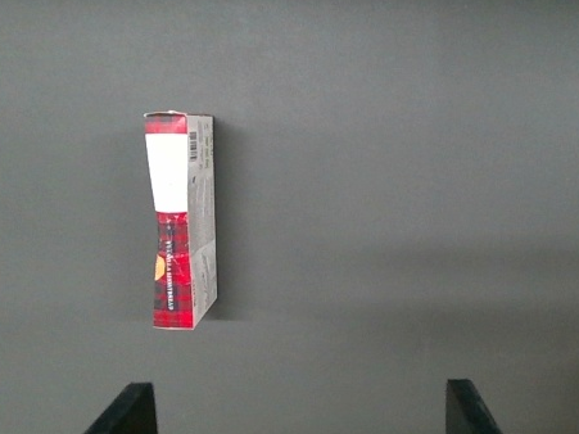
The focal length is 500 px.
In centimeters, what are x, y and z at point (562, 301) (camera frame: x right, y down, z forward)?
(31.5, 9.7, 54.6)

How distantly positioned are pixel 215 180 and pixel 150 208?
8.3 centimetres

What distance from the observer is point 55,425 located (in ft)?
2.062

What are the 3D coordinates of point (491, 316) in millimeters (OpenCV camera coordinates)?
(233, 115, 556)

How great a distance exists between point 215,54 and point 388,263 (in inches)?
11.55

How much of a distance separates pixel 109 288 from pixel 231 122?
236 millimetres

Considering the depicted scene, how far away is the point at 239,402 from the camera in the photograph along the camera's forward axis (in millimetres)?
599

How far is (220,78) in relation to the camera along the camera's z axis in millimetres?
536

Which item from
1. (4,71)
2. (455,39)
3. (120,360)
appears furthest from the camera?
(120,360)

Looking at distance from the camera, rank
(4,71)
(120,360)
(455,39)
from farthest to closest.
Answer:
(120,360)
(4,71)
(455,39)

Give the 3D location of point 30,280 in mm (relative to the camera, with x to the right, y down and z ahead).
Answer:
(-294, 72, 591)

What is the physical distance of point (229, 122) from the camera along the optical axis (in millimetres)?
544

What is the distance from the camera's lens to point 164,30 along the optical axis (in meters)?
0.532

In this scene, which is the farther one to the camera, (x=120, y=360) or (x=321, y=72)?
(x=120, y=360)

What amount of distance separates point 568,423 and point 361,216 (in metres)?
0.363

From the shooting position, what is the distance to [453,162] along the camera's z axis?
53.1 centimetres

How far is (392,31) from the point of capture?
51.3cm

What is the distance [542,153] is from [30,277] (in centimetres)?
59.0

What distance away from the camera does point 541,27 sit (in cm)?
49.9

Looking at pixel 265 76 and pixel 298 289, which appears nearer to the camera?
pixel 265 76

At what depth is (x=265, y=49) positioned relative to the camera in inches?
20.78

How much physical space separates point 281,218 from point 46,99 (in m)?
0.279

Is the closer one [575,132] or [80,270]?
[575,132]
